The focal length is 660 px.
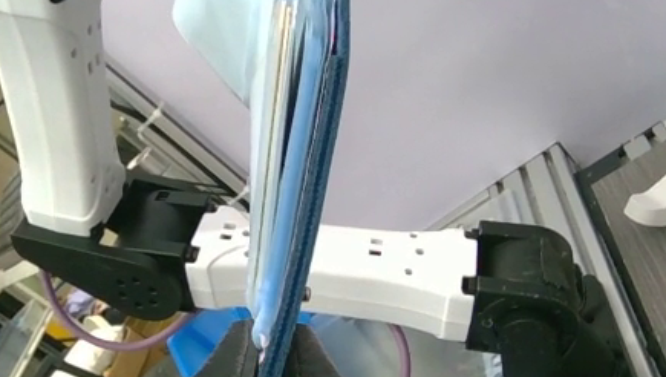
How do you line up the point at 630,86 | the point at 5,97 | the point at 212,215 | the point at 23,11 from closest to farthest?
the point at 23,11, the point at 5,97, the point at 212,215, the point at 630,86

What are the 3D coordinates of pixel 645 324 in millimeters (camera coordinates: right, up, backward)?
(236, -104, -512)

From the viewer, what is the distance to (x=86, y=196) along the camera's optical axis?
1.381ft

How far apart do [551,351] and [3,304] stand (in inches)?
162.24

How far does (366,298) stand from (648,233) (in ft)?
0.885

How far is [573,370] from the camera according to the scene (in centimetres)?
44.4

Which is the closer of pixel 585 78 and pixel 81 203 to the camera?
pixel 81 203

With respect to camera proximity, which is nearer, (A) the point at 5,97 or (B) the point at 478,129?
(A) the point at 5,97

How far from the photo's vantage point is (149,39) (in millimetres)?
695

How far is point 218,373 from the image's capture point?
0.345 feet

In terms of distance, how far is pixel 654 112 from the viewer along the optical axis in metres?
0.715

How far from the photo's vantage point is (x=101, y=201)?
436 millimetres

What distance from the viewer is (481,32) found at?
2.242 ft

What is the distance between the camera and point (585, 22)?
67.0 centimetres

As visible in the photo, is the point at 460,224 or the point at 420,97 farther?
the point at 460,224

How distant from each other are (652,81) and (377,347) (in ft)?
1.278

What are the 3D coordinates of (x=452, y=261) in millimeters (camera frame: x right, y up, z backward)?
(77, -48, -436)

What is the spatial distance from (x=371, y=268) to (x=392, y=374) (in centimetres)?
28.6

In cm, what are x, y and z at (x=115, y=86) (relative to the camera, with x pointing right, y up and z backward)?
(-23.3, 10.8, -70.6)

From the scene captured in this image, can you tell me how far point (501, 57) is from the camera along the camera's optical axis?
0.697 m

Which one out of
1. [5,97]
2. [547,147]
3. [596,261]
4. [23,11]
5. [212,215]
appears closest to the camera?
[23,11]

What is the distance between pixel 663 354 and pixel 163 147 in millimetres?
527

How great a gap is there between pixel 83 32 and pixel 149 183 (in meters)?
0.145
